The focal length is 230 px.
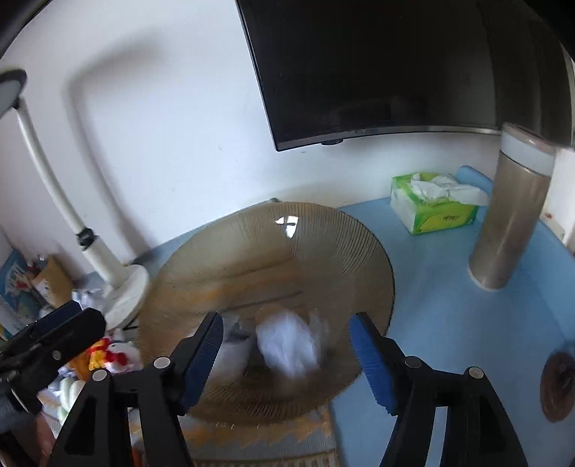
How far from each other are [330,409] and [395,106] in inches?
12.59

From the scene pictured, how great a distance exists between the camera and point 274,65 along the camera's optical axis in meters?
0.18

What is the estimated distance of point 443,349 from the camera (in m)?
0.18

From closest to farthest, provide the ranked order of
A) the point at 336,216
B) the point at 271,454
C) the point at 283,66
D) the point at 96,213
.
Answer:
the point at 271,454
the point at 283,66
the point at 336,216
the point at 96,213

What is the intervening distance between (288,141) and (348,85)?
0.294ft

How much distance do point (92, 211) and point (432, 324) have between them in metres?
0.58

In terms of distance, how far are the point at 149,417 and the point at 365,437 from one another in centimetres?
19.5

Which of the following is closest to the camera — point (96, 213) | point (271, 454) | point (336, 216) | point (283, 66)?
point (271, 454)

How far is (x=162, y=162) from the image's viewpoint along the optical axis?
1.041 feet

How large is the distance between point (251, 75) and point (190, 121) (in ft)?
0.36

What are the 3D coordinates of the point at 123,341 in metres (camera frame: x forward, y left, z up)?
(0.268, 0.260, -0.163)

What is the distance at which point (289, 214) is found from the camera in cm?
30.8

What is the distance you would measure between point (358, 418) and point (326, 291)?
0.487ft

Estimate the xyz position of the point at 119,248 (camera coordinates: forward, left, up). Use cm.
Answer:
(39.2, 35.2, -2.3)

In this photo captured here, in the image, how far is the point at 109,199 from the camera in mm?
330

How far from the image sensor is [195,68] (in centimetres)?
24.3

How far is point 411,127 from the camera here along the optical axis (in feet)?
0.74

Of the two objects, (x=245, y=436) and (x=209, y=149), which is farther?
(x=209, y=149)

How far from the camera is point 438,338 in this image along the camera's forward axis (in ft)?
0.63

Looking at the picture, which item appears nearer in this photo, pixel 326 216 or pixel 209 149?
pixel 326 216

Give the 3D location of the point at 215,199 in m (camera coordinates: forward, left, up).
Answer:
(0.373, 0.120, 0.058)

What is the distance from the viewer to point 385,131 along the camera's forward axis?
23.1cm

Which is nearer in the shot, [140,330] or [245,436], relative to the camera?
[245,436]
